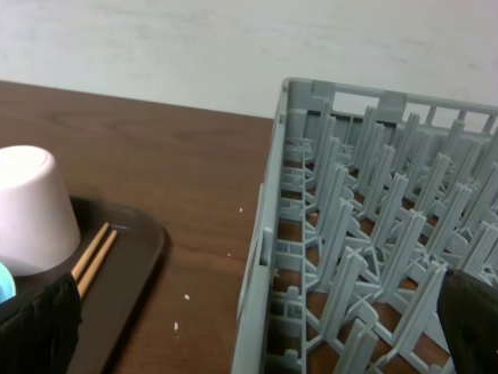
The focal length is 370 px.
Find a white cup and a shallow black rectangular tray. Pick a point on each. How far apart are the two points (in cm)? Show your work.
White cup: at (29, 236), depth ≈ 27.8 cm
Shallow black rectangular tray: at (128, 267), depth ≈ 31.1 cm
Gap across the image ≈ 7.2 cm
Depth gap = 31.1 − 27.8 = 3.3 cm
Distance = √(gap across the image² + depth gap²) = √(7.2² + 3.3²) = 7.9 cm
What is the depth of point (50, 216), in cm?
28.5
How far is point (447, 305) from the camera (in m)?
0.092
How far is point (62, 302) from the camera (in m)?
0.088
